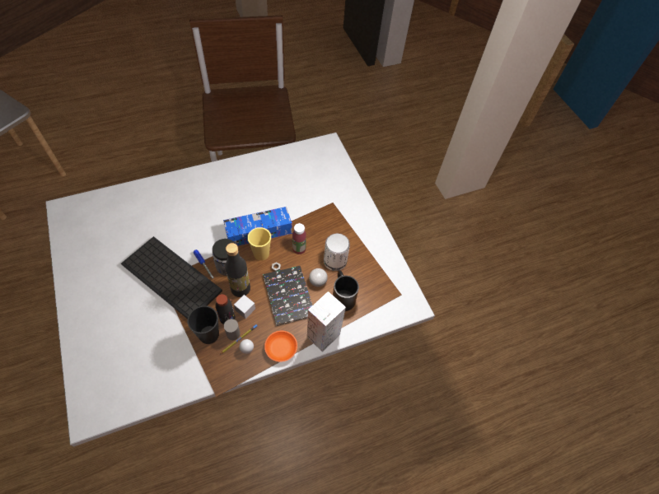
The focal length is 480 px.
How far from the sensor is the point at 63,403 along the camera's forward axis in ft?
6.76

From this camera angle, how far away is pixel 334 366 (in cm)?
221.4

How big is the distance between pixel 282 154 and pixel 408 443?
1.32 m

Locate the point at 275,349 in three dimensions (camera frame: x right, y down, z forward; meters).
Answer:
(-0.153, 0.291, 1.362)

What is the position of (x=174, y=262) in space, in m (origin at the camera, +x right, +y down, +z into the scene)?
(-0.479, 0.047, 1.483)

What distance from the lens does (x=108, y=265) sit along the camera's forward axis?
148.2 centimetres

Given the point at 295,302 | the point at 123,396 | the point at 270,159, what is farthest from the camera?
the point at 270,159

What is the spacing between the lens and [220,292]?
1.45 metres

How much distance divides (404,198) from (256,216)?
141.6 centimetres

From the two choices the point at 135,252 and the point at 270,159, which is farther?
the point at 270,159

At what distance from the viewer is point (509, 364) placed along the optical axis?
2.27 m

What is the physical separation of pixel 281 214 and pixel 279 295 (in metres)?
0.27

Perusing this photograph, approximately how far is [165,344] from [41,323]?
1.25m

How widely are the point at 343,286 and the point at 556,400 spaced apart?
4.466 ft

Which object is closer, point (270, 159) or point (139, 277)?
point (139, 277)

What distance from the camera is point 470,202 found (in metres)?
2.78

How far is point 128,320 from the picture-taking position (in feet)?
4.56

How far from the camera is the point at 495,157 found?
260.6 centimetres

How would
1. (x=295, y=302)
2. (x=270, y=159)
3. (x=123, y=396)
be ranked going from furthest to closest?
(x=270, y=159) > (x=295, y=302) > (x=123, y=396)

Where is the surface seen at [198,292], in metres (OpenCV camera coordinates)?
(-0.388, 0.136, 1.429)

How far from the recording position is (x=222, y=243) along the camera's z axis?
1.42m

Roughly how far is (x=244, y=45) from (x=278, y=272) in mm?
1346

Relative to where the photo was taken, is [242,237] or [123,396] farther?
[242,237]
